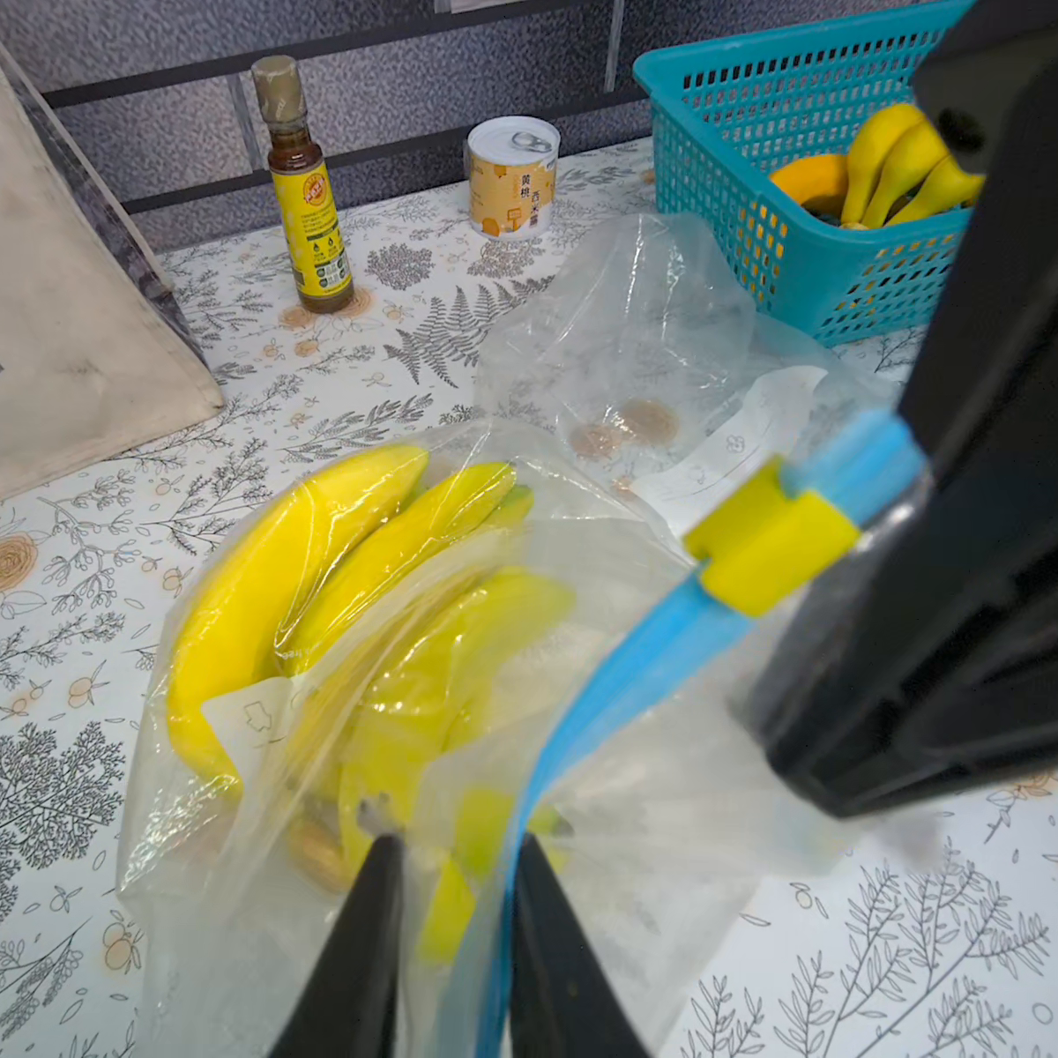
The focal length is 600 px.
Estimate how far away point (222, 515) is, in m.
0.366
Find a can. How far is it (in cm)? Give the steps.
Pixel: (509, 145)
Edges: (469, 177), (555, 177)
Size in pixels = 555 − 469 = 86 px
Physical size ≈ 6.9 cm
Depth = focal length × physical size / size in pixels = 600 × 6.9 / 86 = 48.1 cm
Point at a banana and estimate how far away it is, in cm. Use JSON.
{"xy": [897, 119], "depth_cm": 40.8}
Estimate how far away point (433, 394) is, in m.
0.417
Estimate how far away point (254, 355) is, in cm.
44.8
